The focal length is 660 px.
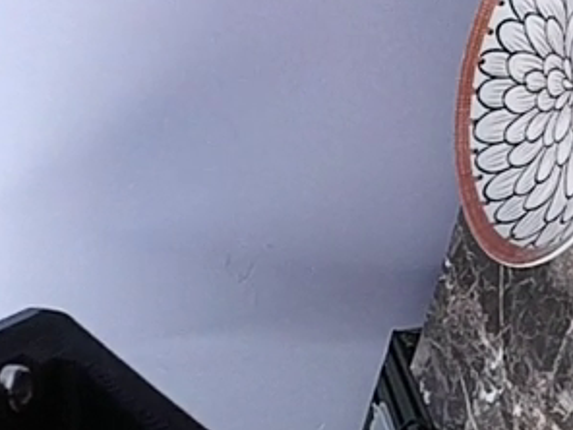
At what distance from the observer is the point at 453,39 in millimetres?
496

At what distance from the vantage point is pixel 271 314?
1.887 feet

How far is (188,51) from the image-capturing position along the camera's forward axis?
47.8 cm

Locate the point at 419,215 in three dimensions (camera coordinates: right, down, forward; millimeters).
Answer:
(112, 0, 554)

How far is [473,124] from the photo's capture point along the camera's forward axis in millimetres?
422

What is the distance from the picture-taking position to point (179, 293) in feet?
1.82

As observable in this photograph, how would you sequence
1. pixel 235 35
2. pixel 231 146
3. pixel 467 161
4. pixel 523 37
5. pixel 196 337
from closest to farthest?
1. pixel 523 37
2. pixel 467 161
3. pixel 235 35
4. pixel 231 146
5. pixel 196 337

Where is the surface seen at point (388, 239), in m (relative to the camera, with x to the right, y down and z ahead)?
(0.086, 0.020, 0.560)

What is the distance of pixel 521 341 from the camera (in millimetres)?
379

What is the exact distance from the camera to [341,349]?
1.970 feet

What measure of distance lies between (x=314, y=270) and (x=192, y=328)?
118mm

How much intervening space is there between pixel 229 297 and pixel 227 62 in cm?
19.9

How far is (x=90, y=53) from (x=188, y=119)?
0.296 feet

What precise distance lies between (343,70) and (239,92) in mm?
80

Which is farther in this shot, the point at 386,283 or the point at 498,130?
the point at 386,283

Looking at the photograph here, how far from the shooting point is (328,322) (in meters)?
0.59

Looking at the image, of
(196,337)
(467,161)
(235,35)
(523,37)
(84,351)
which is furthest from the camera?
(196,337)

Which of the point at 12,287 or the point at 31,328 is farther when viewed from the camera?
the point at 12,287

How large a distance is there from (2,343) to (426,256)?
0.51m

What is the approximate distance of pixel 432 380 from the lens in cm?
50.5

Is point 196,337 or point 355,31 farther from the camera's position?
point 196,337

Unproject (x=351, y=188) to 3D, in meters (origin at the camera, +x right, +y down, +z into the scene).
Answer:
(0.052, -0.021, 0.536)

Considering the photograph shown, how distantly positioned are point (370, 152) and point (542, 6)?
7.59 inches
